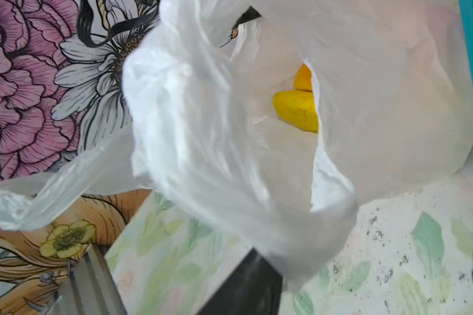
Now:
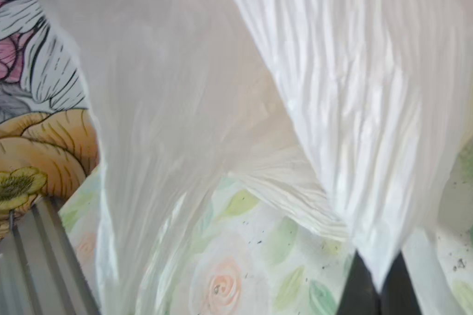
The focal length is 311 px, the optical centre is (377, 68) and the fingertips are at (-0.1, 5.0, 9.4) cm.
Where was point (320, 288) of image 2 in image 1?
[301, 294]
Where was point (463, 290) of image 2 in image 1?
[406, 280]
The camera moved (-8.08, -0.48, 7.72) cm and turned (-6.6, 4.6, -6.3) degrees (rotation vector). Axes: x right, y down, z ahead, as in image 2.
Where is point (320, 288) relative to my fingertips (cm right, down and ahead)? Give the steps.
In image 1: (301, 294)
Lens distortion: small
Corrected for the turn = (301, 294) rotated by (6.6, -4.6, 6.3) degrees = (259, 238)
Shift in x = 259 − 320 = -61 px
Pixels from centre = 259 − 377 = -118 px
Depth = (focal length × move right − pixels from centre × move ahead) / shift = (311 × (-8.08) − (-118) × 7.72) / (-61) = (-2512.88 − (-910.96)) / (-61) = -1601.92 / (-61) = 26.3 cm
Right of the camera ≈ -4.8 cm
Down from the camera ≈ 17.4 cm
Offset = (right, down, depth) − fingertips = (-4.8, 17.4, 26.3) − (-0.1, 5.0, 9.4) = (-4.7, 12.4, 16.9) cm
Would closing now pinch that exact spot? no
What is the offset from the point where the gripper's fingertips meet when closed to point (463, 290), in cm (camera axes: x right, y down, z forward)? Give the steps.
In image 1: (406, 280)
Lens distortion: small
Corrected for the turn = (406, 280) rotated by (6.6, -4.6, 6.3) degrees = (360, 231)
Shift in x = 360 − 463 = -103 px
Pixels from centre = 360 − 377 = -17 px
Depth = (focal length × move right − pixels from centre × move ahead) / shift = (311 × (-8.08) − (-17) × 7.72) / (-103) = (-2512.88 − (-131.24)) / (-103) = -2381.64 / (-103) = 23.1 cm
Right of the camera ≈ 6.4 cm
Down from the camera ≈ 15.4 cm
Offset = (right, down, depth) − fingertips = (6.4, 15.4, 23.1) − (-0.1, 5.0, 9.4) = (6.5, 10.4, 13.7) cm
Would closing now pinch that exact spot? no
